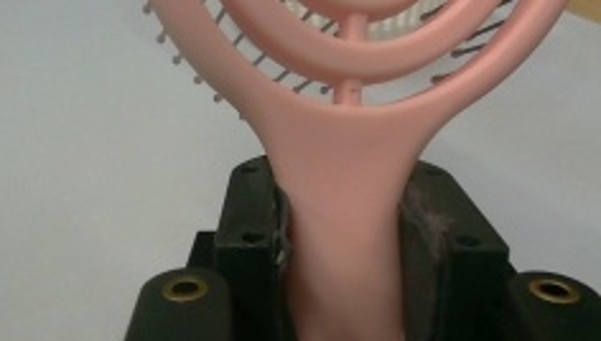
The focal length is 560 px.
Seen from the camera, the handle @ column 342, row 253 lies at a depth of 8.0 centimeters.
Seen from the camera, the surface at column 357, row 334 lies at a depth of 8.2 centimeters.
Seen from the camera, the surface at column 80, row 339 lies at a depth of 19.5 centimeters.
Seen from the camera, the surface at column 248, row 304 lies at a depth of 6.9 centimeters.
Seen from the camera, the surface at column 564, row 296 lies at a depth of 7.0 centimeters.
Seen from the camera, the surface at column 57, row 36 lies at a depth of 35.0 centimeters.
